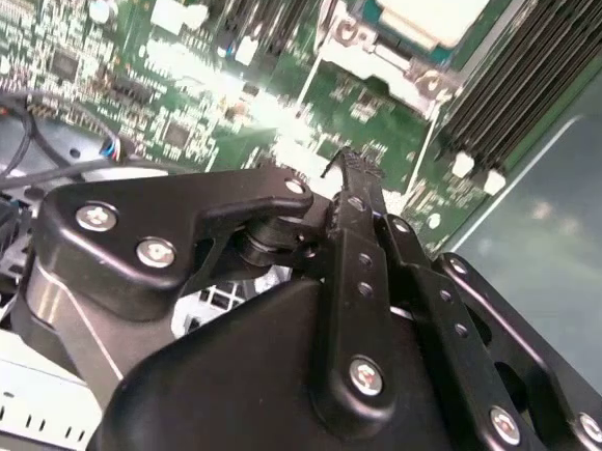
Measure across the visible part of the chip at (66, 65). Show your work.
Actual span ≈ 1.1 cm
Opposite edges: (52, 61), (76, 69)
Span in the image = √((76 - 52)² + (69 - 61)²) = 25 px
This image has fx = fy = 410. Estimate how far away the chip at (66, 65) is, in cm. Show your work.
Distance from the camera = focal length · actual span / span in the image = 410 · 1.1 / 25 = 18.0 cm
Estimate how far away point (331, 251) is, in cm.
9.5
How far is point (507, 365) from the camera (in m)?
0.100
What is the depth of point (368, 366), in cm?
6.4
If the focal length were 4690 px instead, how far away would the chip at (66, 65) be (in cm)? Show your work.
Distance from the camera = focal length · actual span / span in the image = 4690 · 1.1 / 25 = 206.4 cm
